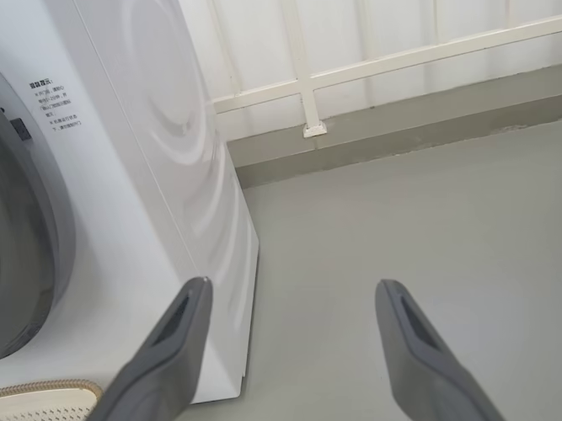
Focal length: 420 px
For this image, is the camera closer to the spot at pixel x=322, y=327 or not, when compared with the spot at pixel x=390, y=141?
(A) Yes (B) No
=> A
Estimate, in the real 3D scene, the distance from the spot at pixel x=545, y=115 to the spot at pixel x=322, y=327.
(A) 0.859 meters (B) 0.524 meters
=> A
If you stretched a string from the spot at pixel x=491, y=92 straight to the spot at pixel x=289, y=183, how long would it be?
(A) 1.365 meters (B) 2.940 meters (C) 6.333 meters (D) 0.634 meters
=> D
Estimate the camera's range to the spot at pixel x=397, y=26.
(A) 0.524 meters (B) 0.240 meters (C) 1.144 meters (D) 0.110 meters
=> C
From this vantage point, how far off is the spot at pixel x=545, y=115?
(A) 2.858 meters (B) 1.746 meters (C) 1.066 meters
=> C
